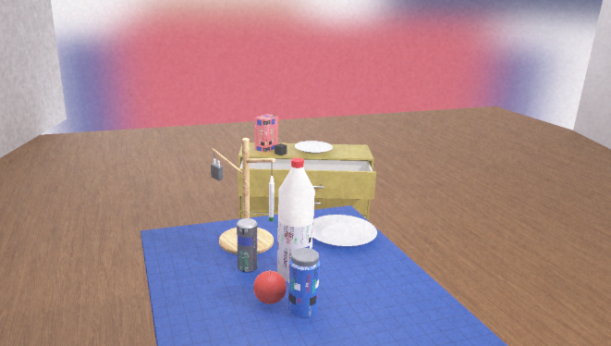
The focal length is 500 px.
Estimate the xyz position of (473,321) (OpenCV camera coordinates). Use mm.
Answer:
(377, 334, 1153)

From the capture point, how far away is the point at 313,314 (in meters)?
1.135

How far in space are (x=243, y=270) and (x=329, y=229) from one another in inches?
13.84

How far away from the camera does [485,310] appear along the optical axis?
2536mm

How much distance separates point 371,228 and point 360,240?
0.084 metres

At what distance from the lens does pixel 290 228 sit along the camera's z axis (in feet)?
4.000

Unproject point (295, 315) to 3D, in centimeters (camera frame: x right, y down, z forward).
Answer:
(-2.3, 31.9, 112.9)

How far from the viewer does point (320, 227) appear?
1554mm

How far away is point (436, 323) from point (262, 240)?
53.5 cm

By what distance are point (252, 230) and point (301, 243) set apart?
0.130 m

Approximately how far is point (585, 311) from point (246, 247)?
207.1 centimetres

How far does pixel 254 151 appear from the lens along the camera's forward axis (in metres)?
2.453

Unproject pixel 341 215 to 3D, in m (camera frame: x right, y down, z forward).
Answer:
(0.115, 0.136, 1.622)

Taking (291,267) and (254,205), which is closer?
(291,267)

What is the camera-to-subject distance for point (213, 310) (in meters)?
1.143

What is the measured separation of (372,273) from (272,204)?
31.9 centimetres

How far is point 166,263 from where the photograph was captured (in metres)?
1.328

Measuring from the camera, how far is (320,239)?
1.465 metres

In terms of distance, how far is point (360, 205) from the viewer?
2.474m
